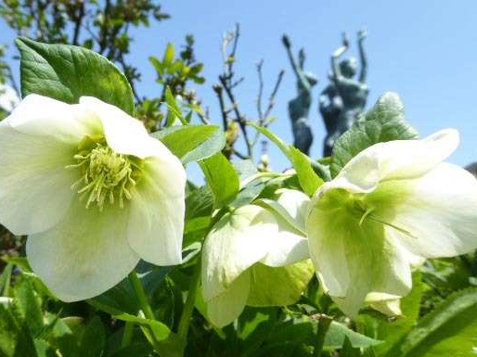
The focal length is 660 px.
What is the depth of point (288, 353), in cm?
23.5
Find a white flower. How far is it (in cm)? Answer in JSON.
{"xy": [82, 193], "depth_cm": 22.0}
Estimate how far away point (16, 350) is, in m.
0.214
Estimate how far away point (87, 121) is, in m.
0.211
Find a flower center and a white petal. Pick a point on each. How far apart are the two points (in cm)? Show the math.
Flower center: at (104, 172), depth ≈ 21.3 cm
White petal: at (438, 211), depth ≈ 20.6 cm
Offset across the image ≈ 10.7 cm
Depth offset = 21.3 - 20.6 = 0.7 cm
Total distance = √(offset across the image² + depth offset²) = √(10.7² + 0.7²) = 10.7 cm
